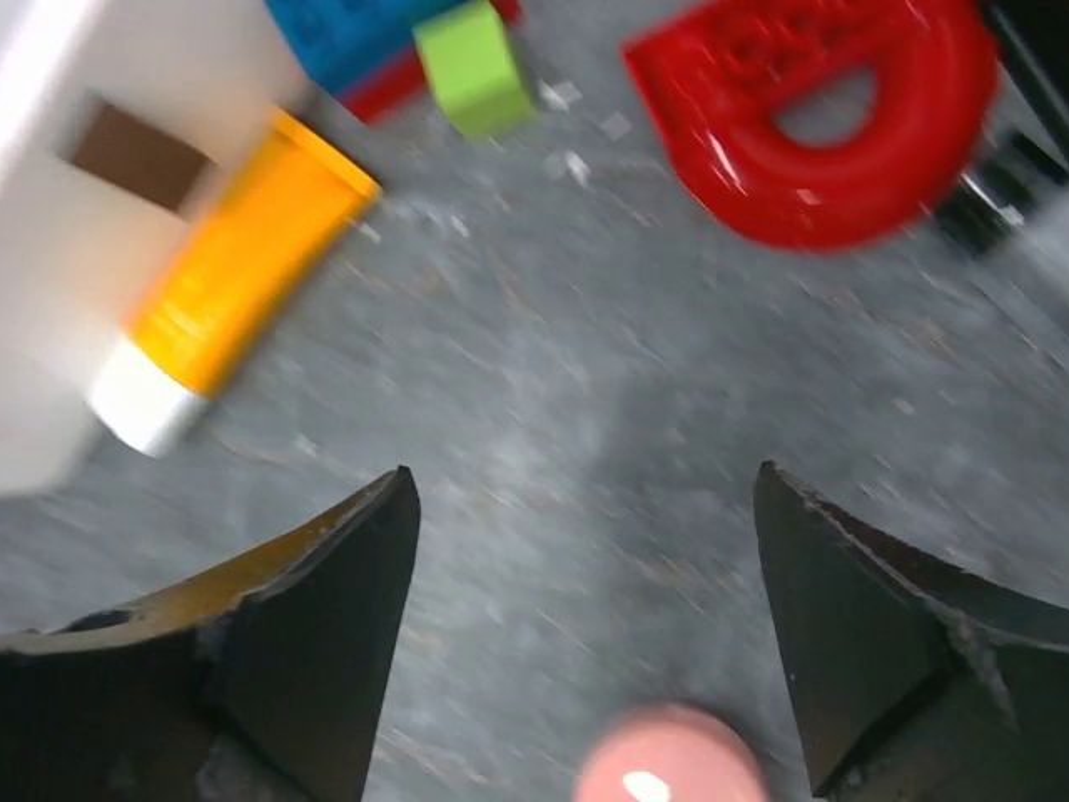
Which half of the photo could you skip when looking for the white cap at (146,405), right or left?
right
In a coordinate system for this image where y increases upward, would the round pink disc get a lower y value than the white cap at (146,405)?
yes
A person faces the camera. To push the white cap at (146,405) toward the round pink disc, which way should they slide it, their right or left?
left
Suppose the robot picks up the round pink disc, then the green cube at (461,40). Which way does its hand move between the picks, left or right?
left
